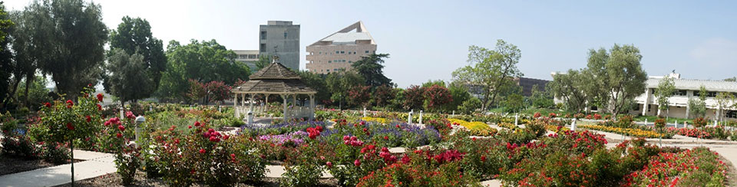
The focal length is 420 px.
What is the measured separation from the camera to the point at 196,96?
38250mm

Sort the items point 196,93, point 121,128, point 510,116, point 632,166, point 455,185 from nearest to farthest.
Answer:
point 455,185 → point 121,128 → point 632,166 → point 510,116 → point 196,93

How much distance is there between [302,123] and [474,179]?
11.5 meters

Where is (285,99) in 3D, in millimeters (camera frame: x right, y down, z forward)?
(-4156, 287, 20734)

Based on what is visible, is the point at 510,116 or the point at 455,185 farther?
the point at 510,116

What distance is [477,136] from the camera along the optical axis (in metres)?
16.3

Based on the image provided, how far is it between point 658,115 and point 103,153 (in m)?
51.6

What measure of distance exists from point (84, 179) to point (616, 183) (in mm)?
9586

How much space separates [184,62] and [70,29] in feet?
65.0

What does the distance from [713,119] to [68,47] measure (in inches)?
2222

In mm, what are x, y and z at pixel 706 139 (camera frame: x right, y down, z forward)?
(14761, 1994, 18141)

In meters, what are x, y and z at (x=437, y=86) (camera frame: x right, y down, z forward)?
(5.55, -0.59, 33.59)

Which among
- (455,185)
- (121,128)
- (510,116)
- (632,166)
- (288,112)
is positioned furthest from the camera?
(510,116)

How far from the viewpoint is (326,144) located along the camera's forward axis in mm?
8586

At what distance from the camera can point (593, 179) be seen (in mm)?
6945

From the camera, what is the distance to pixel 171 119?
16797 millimetres

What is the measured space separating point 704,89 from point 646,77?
9.54 m

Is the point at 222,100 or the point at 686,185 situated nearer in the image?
the point at 686,185

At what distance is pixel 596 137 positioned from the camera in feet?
33.9

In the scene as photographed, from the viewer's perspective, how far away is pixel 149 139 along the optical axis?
26.2 ft

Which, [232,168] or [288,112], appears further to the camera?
[288,112]

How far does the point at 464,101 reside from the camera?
33.9 meters

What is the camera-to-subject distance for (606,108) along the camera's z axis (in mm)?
42500
